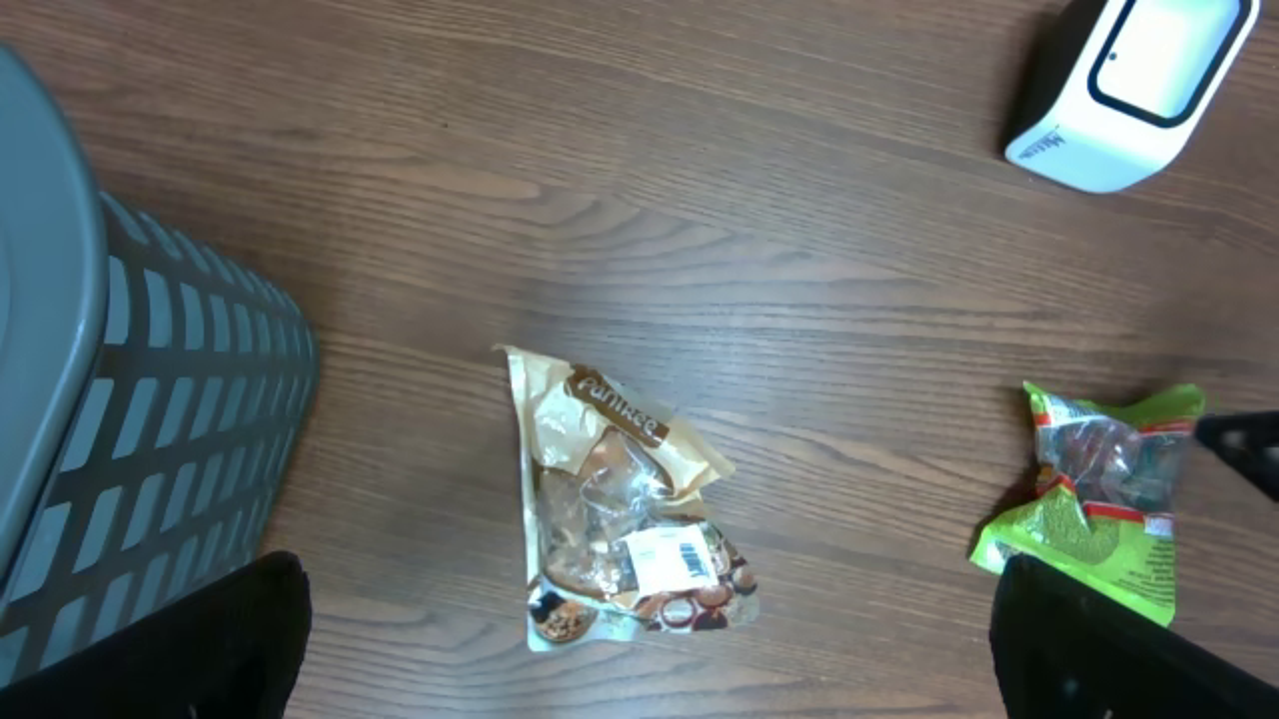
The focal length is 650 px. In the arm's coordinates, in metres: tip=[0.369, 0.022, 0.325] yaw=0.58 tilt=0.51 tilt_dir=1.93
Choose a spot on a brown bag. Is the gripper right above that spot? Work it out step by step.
Brown bag: at (622, 530)
Going straight down, the gripper lands at: (580, 434)
Offset right in the picture ≈ 0.026 m
Offset up in the picture ≈ -0.057 m
Picture right, in the arm's axes = (cos(yaw), sin(yaw)) = (cos(0.58), sin(0.58)) = (0.836, 0.548)
Picture up, in the arm's axes = (-sin(yaw), cos(yaw)) = (-0.548, 0.836)
Move = offset right × picture right + offset up × picture up = 0.026 × (0.836, 0.548) + (-0.057) × (-0.548, 0.836) = (0.053, -0.033) m
New position = tip + move = (0.369, 0.022) + (0.053, -0.033) = (0.422, -0.011) m
Distance to move = √(0.053² + (-0.033)²) = 0.062 m
Lined up (within 0.02 m)? 0.062 ≥ 0.02, so no
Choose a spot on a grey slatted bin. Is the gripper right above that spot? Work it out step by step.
Grey slatted bin: at (120, 400)
Going straight down, the gripper lands at: (580, 434)
Offset right in the picture ≈ -0.145 m
Offset up in the picture ≈ 0.025 m
Picture right, in the arm's axes = (cos(yaw), sin(yaw)) = (cos(0.58), sin(0.58)) = (0.836, 0.548)
Picture up, in the arm's axes = (-sin(yaw), cos(yaw)) = (-0.548, 0.836)
Move = offset right × picture right + offset up × picture up = -0.145 × (0.836, 0.548) + 0.025 × (-0.548, 0.836) = (-0.135, -0.059) m
New position = tip + move = (0.369, 0.022) + (-0.135, -0.059) = (0.234, -0.037) m
Distance to move = √((-0.135)² + (-0.059)²) = 0.147 m
Lined up (within 0.02 m)? 0.147 ≥ 0.02, so no
